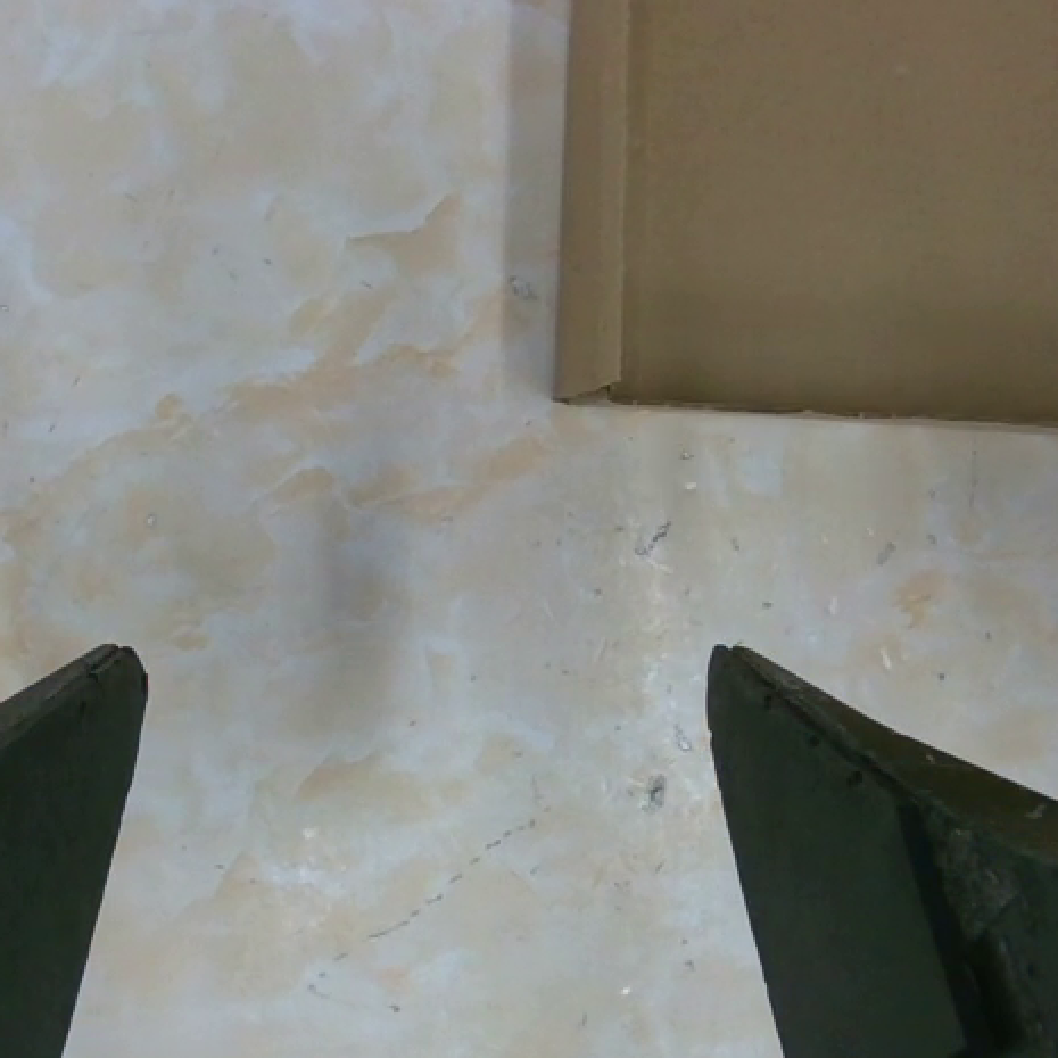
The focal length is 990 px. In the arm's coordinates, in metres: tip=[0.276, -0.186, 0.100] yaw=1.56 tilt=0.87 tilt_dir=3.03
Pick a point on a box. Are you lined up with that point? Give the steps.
Box: pixel (963, 210)
Where the gripper would land, going straight down: (376, 625)
Offset right in the picture ≈ 0.147 m
Offset up in the picture ≈ 0.105 m
Picture right, in the arm's axes = (cos(yaw), sin(yaw)) = (cos(1.56), sin(1.56)) = (0.011, 1.000)
Picture up, in the arm's axes = (-sin(yaw), cos(yaw)) = (-1.000, 0.011)
Move = offset right × picture right + offset up × picture up = 0.147 × (0.011, 1.000) + 0.105 × (-1.000, 0.011) = (-0.103, 0.148) m
New position = tip + move = (0.276, -0.186) + (-0.103, 0.148) = (0.173, -0.038) m
Length of the move = √((-0.103)² + 0.148²) = 0.180 m
Lined up (within 0.02 m)? 0.180 ≥ 0.02, so no
